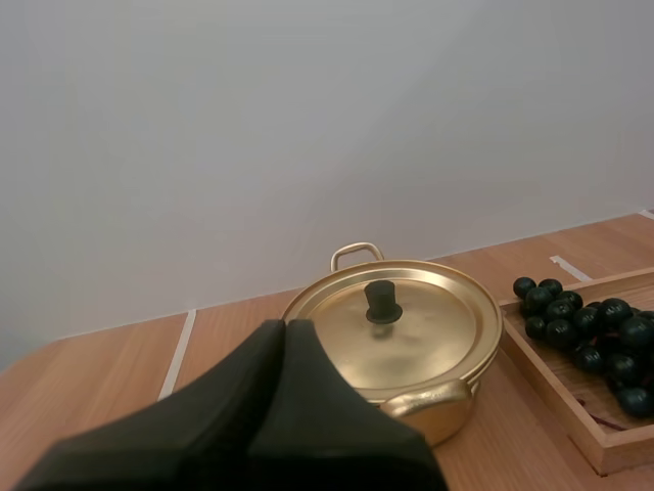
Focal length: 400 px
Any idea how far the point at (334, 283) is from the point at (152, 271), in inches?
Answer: 10.1 in
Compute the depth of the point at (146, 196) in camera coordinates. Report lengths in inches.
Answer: 17.7 in
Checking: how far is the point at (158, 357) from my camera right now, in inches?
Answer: 17.2 in
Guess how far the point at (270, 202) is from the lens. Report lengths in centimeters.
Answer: 46.9 cm
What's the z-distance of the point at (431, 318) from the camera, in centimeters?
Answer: 29.6 cm
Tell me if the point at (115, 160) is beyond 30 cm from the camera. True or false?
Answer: true
